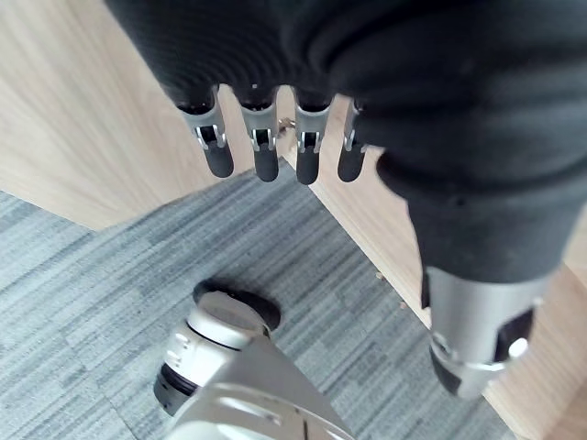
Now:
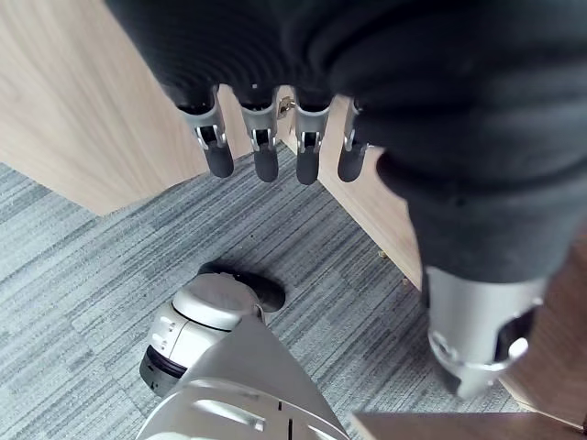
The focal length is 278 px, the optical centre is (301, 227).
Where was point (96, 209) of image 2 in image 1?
[91, 224]
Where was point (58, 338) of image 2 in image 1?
[52, 353]
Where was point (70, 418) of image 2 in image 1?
[61, 435]
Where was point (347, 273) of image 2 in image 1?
[343, 295]
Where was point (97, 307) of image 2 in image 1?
[91, 323]
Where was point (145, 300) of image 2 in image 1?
[139, 317]
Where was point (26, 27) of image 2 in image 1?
[11, 65]
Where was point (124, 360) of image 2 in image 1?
[116, 378]
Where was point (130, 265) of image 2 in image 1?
[126, 280]
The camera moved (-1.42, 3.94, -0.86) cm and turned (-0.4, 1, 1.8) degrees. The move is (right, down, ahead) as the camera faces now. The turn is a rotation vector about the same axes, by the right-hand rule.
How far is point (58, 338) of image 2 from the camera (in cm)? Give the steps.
Same point in image 1: (52, 353)
Lens distortion: small
Corrected for the turn = (52, 353) rotated by (0.4, -1, -1.8) degrees = (48, 361)
Disparity in y = 361 − 338 = 23 px
Pixels from centre = 361 − 227 = 134 px
Depth = (focal length × move down − pixels from centre × move ahead) / disparity = (278 × 3.94 − 134 × (-0.86)) / 23 = (1095.32 − (-115.24)) / 23 = 1210.56 / 23 = 52.6 cm
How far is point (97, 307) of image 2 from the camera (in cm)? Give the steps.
Same point in image 1: (91, 323)
Lens distortion: small
Corrected for the turn = (91, 323) rotated by (0.4, -1, -1.8) degrees = (87, 329)
Disparity in y = 329 − 307 = 22 px
Pixels from centre = 329 − 227 = 102 px
Depth = (focal length × move down − pixels from centre × move ahead) / disparity = (278 × 3.94 − 102 × (-0.86)) / 22 = (1095.32 − (-87.72)) / 22 = 1183.04 / 22 = 53.8 cm
